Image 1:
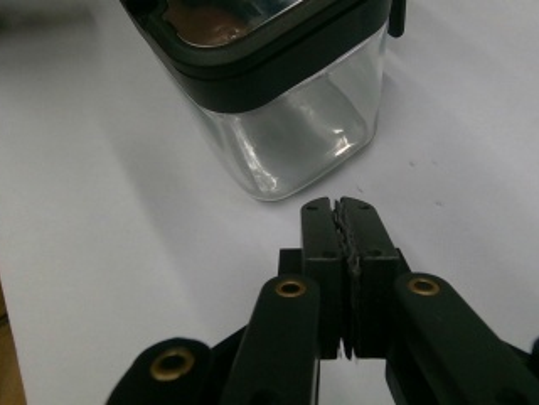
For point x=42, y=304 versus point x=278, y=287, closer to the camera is point x=278, y=287.
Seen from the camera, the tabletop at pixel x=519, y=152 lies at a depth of 0.156 meters.
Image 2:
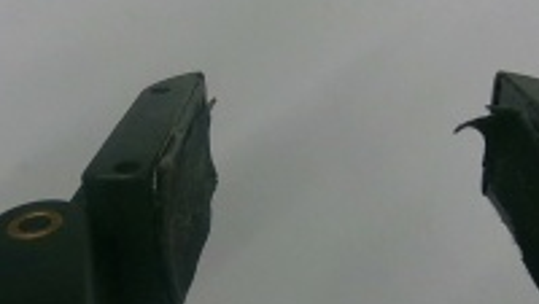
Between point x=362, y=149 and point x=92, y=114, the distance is 0.095 meters.
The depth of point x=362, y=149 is 0.200 meters.
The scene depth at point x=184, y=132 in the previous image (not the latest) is 0.198 meters.
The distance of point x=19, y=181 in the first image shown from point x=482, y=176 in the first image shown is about 0.230 meters.
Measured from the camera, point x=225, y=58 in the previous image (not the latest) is 0.094 meters away.
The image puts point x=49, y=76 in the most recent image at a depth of 0.214 meters.
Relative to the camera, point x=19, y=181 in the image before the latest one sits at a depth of 0.203 meters.
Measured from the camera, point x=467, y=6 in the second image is 0.211 meters away.
